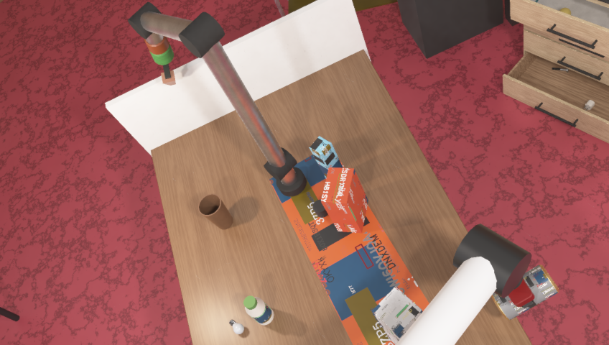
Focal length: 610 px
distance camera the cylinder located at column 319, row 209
5.2 feet.
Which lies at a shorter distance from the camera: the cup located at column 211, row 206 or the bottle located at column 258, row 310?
The bottle.
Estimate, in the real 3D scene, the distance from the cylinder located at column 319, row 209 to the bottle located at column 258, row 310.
1.0 feet.
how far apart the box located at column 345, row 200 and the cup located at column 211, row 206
1.4 feet.
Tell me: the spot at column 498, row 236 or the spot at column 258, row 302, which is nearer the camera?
The spot at column 498, row 236.
